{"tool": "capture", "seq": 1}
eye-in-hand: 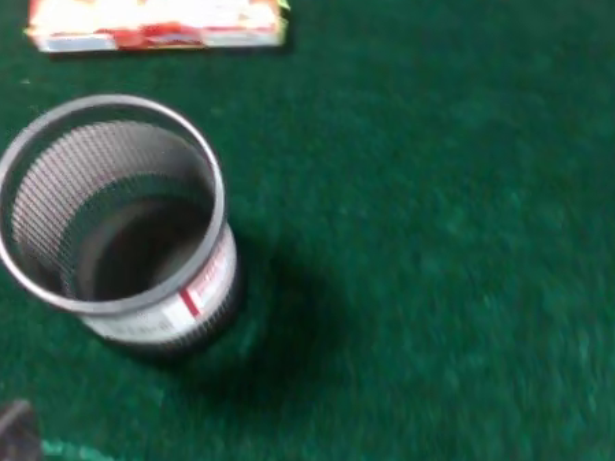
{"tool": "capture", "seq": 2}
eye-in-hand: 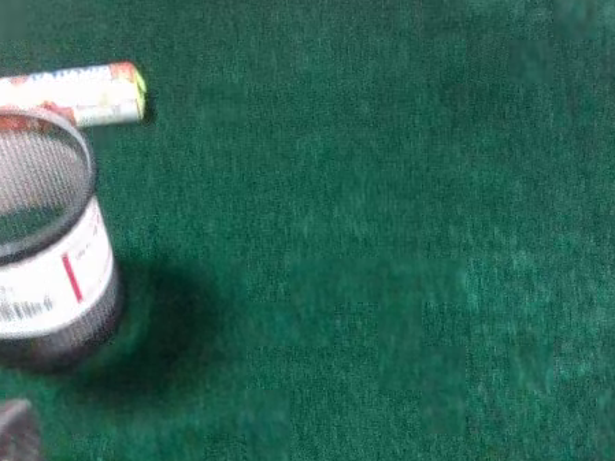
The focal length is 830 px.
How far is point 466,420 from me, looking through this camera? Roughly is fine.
Around 41 centimetres

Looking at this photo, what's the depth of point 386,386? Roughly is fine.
Around 42 centimetres

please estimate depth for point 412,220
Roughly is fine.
Around 48 centimetres

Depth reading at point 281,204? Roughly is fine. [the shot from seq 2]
Around 49 centimetres

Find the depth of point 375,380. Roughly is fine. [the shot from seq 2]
Around 42 centimetres

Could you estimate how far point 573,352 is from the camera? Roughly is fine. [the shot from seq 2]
Around 43 centimetres

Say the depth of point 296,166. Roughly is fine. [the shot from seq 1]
Around 43 centimetres

